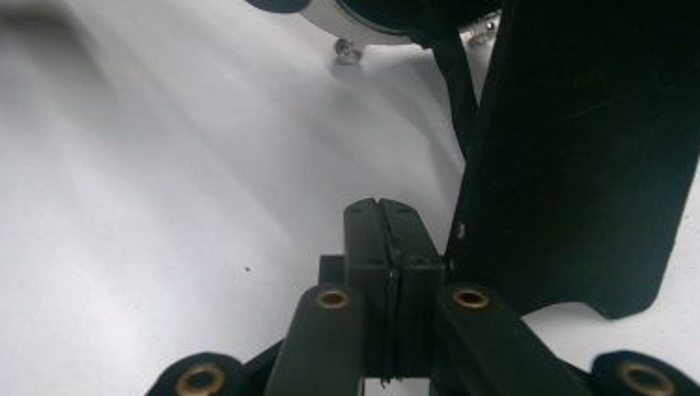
Point column 376, row 191 or the black easel stand @ column 592, row 142: which one is farther away from the camera? Reply in plain English.
Of the two, point column 376, row 191 and the black easel stand @ column 592, row 142, the farther is point column 376, row 191.
Point column 529, row 376 or point column 36, row 66: which one is farther away from the camera? Reply in plain English.
Of the two, point column 529, row 376 and point column 36, row 66, the farther is point column 36, row 66.
Point column 88, row 350 or point column 12, row 66: which one is farther away from the camera? Reply in plain English.
Of the two, point column 88, row 350 and point column 12, row 66, the farther is point column 12, row 66.
Need depth of point column 103, row 45 from the camera. Reply in plain English.
The camera's distance to point column 103, row 45 comes out to 165 millimetres.
Is point column 404, row 109 more than 90 millimetres from where the picture was taken?
Yes.
Give an estimate of the distance between point column 103, row 45 and the black easel stand @ column 592, row 142. Reply in plain English.
The real-world distance between point column 103, row 45 and the black easel stand @ column 592, row 142 is approximately 180 millimetres.
